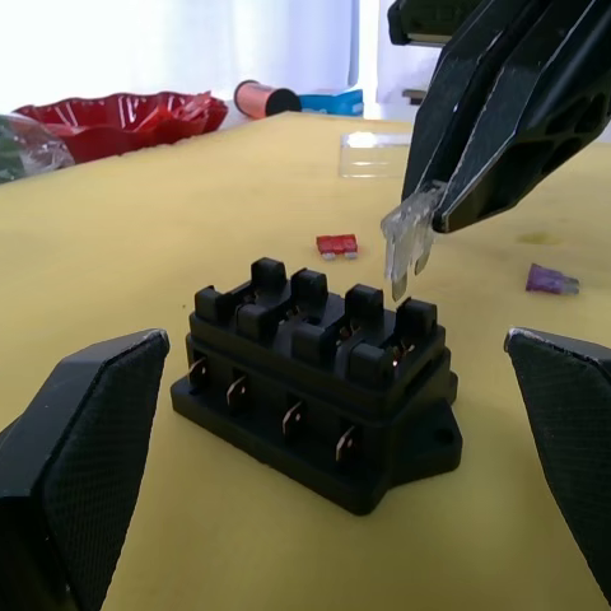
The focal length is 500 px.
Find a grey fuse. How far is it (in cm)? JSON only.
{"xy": [409, 239], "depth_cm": 9.9}
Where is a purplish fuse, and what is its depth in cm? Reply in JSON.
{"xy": [551, 279], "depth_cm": 20.4}
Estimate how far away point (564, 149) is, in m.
0.101
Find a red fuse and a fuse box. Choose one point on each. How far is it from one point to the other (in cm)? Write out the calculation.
Red fuse: at (335, 246), depth ≈ 23.6 cm
Fuse box: at (317, 393), depth ≈ 11.9 cm
Offset across the image ≈ 5.1 cm
Depth offset = 23.6 - 11.9 = 11.7 cm
Straight-line distance = sqrt(offset across the image^2 + depth offset^2) = sqrt(5.1^2 + 11.7^2) = 12.8 cm
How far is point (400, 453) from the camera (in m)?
0.118
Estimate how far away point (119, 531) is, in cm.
7.5
